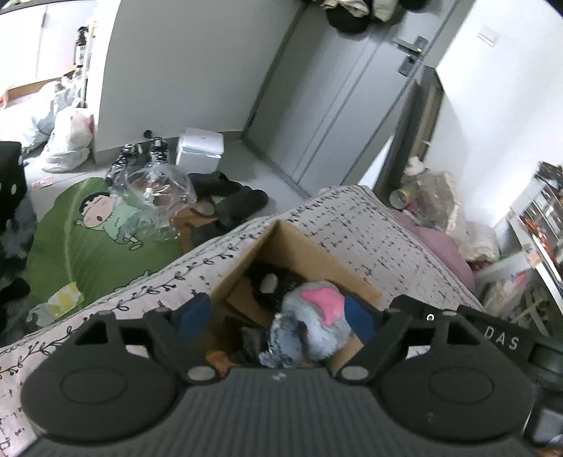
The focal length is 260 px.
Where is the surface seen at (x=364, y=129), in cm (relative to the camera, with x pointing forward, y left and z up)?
(111.4, -40.2, 49.0)

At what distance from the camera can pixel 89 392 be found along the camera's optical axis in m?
0.042

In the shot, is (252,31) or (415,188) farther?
(252,31)

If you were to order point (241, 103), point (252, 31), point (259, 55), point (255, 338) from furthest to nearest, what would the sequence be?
point (241, 103) → point (259, 55) → point (252, 31) → point (255, 338)

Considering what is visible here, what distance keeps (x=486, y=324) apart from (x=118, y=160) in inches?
46.19

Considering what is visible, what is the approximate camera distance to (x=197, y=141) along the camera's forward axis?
3.731 ft

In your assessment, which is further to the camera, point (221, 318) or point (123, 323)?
point (221, 318)

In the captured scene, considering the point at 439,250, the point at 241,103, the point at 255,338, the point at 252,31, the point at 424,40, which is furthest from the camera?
the point at 241,103

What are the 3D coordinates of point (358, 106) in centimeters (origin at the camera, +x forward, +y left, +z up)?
(109.0, -37.5, 60.1)

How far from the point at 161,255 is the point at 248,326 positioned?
0.664 meters

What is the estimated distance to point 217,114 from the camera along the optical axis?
4.304 ft

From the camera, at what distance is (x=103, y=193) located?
2.861 ft

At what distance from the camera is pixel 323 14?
976 millimetres

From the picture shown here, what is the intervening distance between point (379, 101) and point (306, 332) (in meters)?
1.120

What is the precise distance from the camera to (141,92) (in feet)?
2.938

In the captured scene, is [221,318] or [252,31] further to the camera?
[252,31]

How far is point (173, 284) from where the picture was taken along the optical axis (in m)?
0.290

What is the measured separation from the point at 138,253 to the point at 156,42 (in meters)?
0.832

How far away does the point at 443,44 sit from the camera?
0.712 m

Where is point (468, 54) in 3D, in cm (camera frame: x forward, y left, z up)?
(66.0, -78.0, 74.0)

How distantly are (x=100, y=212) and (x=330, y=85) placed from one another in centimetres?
117.5

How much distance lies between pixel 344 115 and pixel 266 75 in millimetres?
542

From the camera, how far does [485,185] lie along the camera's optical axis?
0.823m
